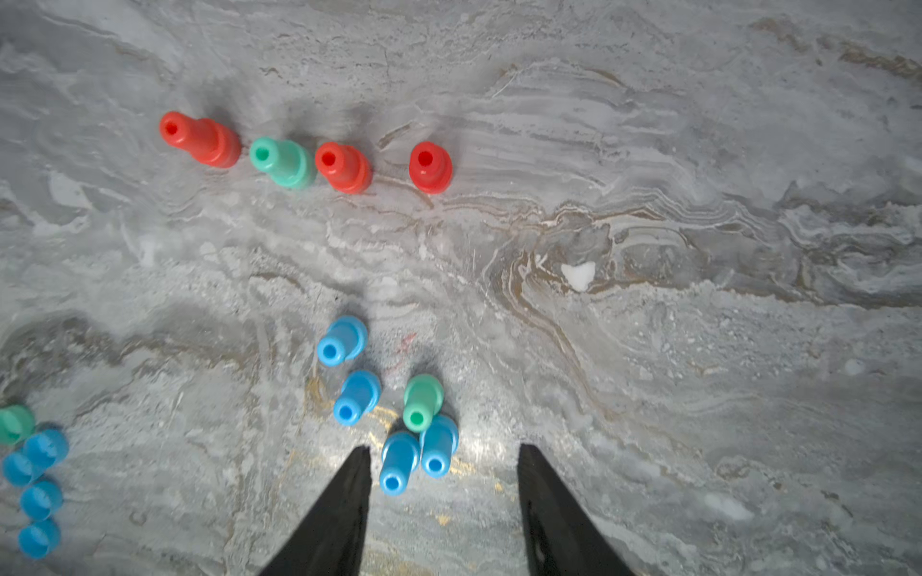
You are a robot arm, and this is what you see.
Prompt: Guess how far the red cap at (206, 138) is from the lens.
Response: 19.3 cm

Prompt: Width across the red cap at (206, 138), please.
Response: 2.4 cm

